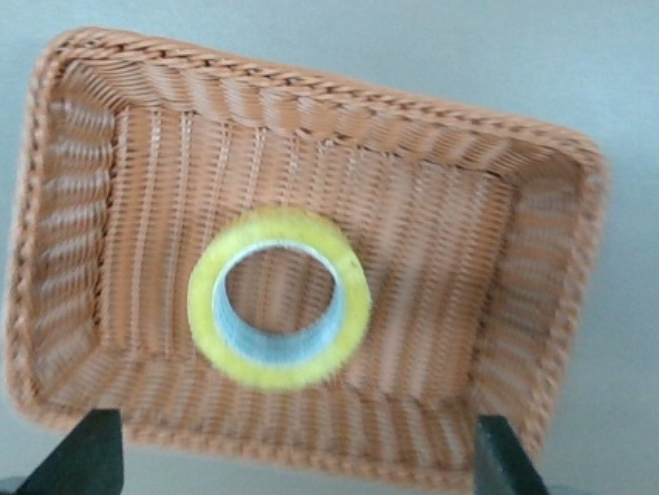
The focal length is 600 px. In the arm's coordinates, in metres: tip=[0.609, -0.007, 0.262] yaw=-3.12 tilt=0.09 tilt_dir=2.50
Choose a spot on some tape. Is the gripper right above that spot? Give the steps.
Tape: pixel (262, 361)
Where the gripper would land: (297, 258)
Gap right in the picture ≈ -0.025 m
Gap up in the picture ≈ -0.055 m
Picture right, in the arm's axes = (cos(yaw), sin(yaw)) = (cos(-3.12), sin(-3.12)) = (-1.000, -0.022)
Picture up, in the arm's axes = (-sin(yaw), cos(yaw)) = (0.022, -1.000)
Move = gap right · picture right + gap up · picture up = -0.025 · (-1.000, -0.022) + (-0.055) · (0.022, -1.000) = (0.024, 0.056) m
Target = tip + move = (0.609, -0.007) + (0.024, 0.056) = (0.633, 0.049) m
Distance to move = √(0.024² + 0.056²) = 0.061 m
Lined up (within 0.02 m)? 0.061 ≥ 0.02, so no
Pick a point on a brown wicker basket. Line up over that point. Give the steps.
Brown wicker basket: pixel (467, 208)
Where the gripper would land: (297, 258)
Gap right in the picture ≈ 0.120 m
Gap up in the picture ≈ 0.033 m
Picture right, in the arm's axes = (cos(yaw), sin(yaw)) = (cos(-3.12), sin(-3.12)) = (-1.000, -0.022)
Picture up, in the arm's axes = (-sin(yaw), cos(yaw)) = (0.022, -1.000)
Move = gap right · picture right + gap up · picture up = 0.120 · (-1.000, -0.022) + 0.033 · (0.022, -1.000) = (-0.119, -0.036) m
Target = tip + move = (0.609, -0.007) + (-0.119, -0.036) = (0.490, -0.043) m
Distance to move = √((-0.119)² + (-0.036)²) = 0.124 m
Lined up before moving (within 0.02 m)? 0.124 ≥ 0.02, so no
